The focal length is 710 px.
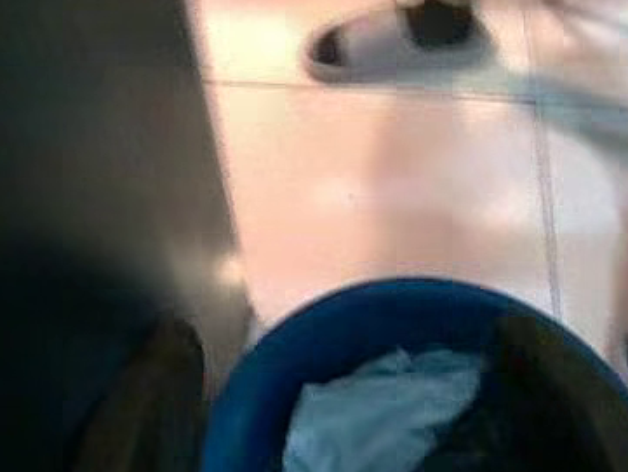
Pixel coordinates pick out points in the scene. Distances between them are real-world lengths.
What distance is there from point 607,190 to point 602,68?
0.212 meters

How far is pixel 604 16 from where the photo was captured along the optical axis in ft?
3.435

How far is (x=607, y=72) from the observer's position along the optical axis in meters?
0.984

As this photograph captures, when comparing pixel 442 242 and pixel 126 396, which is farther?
pixel 442 242

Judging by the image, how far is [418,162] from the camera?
2.950 feet

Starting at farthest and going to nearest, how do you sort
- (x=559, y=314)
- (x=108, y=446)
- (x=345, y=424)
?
1. (x=559, y=314)
2. (x=345, y=424)
3. (x=108, y=446)

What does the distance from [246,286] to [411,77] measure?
41.3 cm

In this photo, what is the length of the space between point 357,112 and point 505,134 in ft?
0.635

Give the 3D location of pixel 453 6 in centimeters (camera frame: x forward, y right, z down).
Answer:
(92.6, 17.9, -29.6)

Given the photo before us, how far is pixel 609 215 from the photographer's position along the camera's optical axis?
33.68 inches

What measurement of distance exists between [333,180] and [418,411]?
0.403m

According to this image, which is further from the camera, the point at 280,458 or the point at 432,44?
the point at 432,44

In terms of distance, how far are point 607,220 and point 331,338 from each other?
0.471 meters

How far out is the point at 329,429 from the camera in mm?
525

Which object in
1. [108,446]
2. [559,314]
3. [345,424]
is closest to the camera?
[108,446]

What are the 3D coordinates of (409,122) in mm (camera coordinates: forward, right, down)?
(936, 124, -148)

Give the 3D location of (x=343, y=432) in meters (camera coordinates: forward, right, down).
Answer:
(0.524, 0.022, 0.147)

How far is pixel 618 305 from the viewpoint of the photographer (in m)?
0.788

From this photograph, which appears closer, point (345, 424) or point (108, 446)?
point (108, 446)

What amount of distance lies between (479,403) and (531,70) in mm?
588

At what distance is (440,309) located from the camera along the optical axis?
528 millimetres

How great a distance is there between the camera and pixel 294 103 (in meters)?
0.952

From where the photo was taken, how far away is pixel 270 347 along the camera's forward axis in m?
0.496
